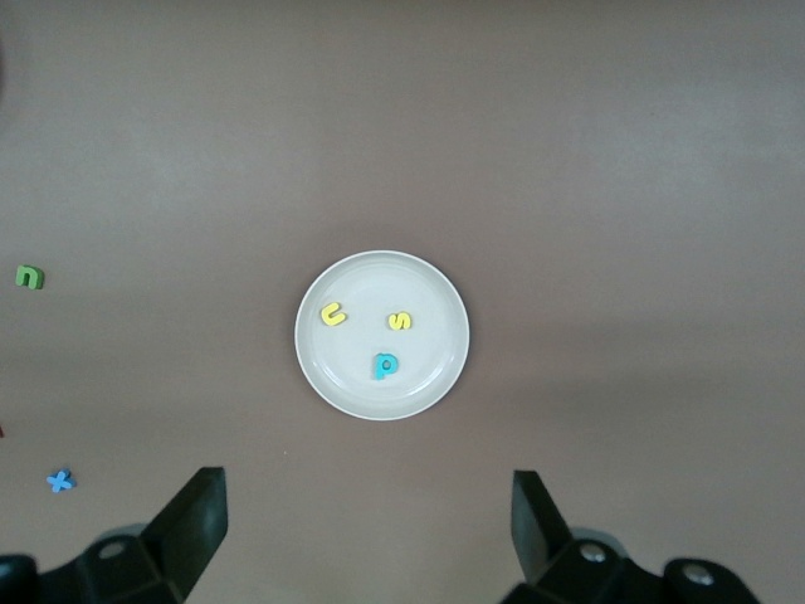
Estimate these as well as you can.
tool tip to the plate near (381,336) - 408 millimeters
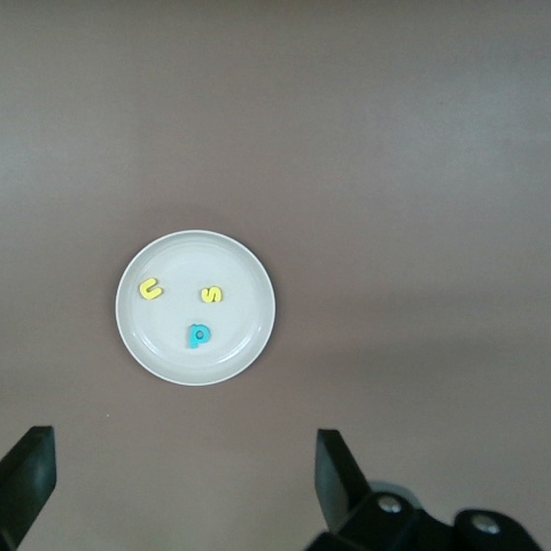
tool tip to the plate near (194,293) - 405 millimeters
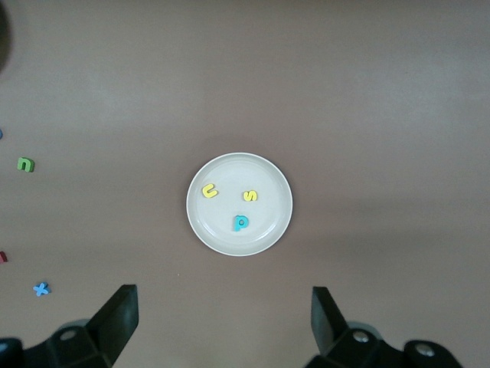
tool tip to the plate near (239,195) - 406 millimeters
